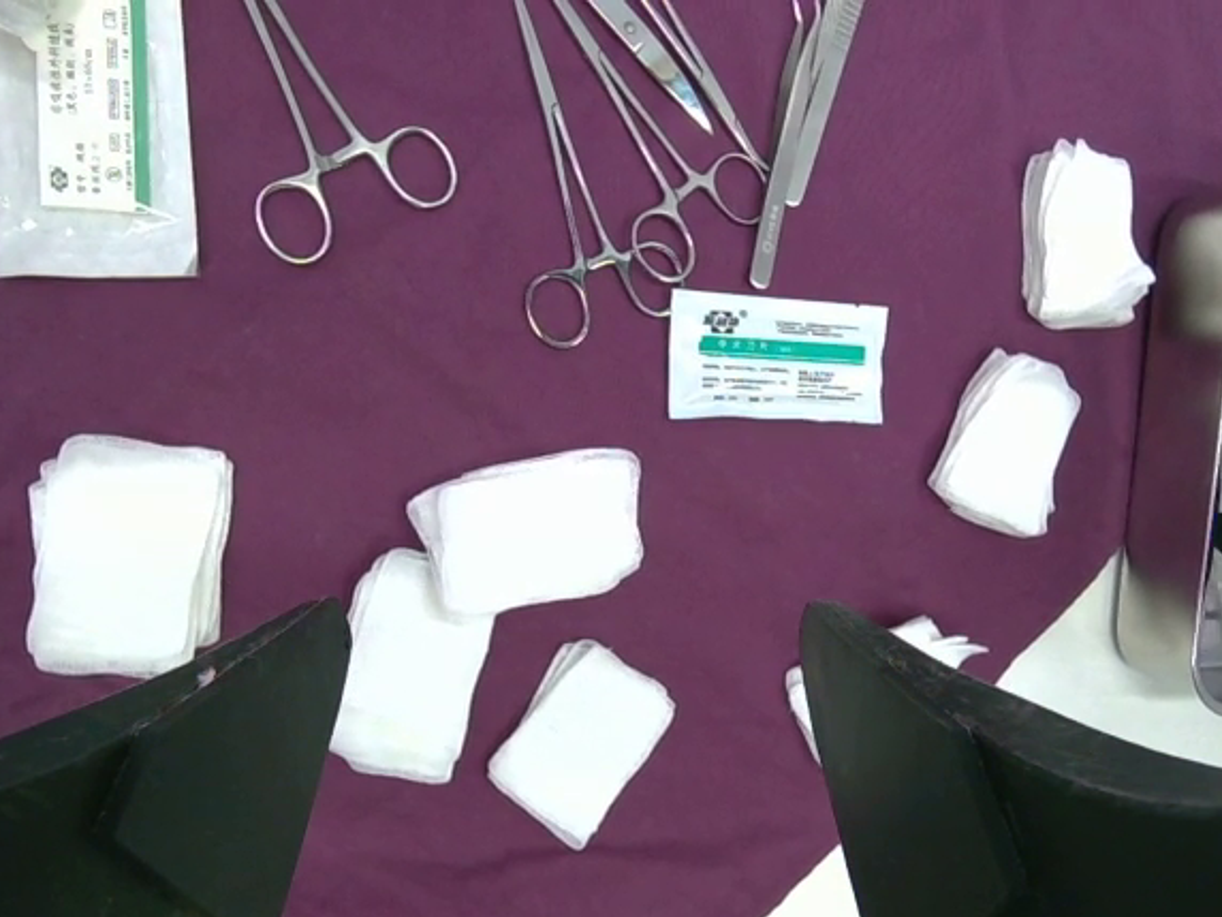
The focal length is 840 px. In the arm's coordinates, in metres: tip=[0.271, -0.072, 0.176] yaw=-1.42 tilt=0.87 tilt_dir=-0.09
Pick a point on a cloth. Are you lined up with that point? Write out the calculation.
Cloth: at (415, 667)
Where the gripper would land, going straight down: (476, 549)
Offset right in the picture ≈ -0.022 m
Offset up in the picture ≈ -0.042 m
Picture right, in the arm's axes = (cos(yaw), sin(yaw)) = (cos(-1.42), sin(-1.42)) = (0.150, -0.989)
Picture up, in the arm's axes = (-sin(yaw), cos(yaw)) = (0.989, 0.150)
Move = offset right * picture right + offset up * picture up = -0.022 * (0.150, -0.989) + (-0.042) * (0.989, 0.150) = (-0.045, 0.015) m
New position = tip + move = (0.271, -0.072) + (-0.045, 0.015) = (0.226, -0.057) m
Distance to move = sqrt((-0.045)^2 + 0.015^2) = 0.047 m
Lined up (within 0.02 m)? 0.047 >= 0.02, so no
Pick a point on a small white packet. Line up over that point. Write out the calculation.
Small white packet: at (757, 358)
Where the gripper would land, going straight down: (476, 549)
Offset right in the picture ≈ 0.112 m
Offset up in the picture ≈ 0.070 m
Picture right, in the arm's axes = (cos(yaw), sin(yaw)) = (cos(-1.42), sin(-1.42)) = (0.150, -0.989)
Picture up, in the arm's axes = (-sin(yaw), cos(yaw)) = (0.989, 0.150)
Move = offset right * picture right + offset up * picture up = 0.112 * (0.150, -0.989) + 0.070 * (0.989, 0.150) = (0.086, -0.100) m
New position = tip + move = (0.271, -0.072) + (0.086, -0.100) = (0.357, -0.172) m
Distance to move = sqrt(0.086^2 + (-0.100)^2) = 0.132 m
Lined up already (within 0.02 m)? 0.132 >= 0.02, so no
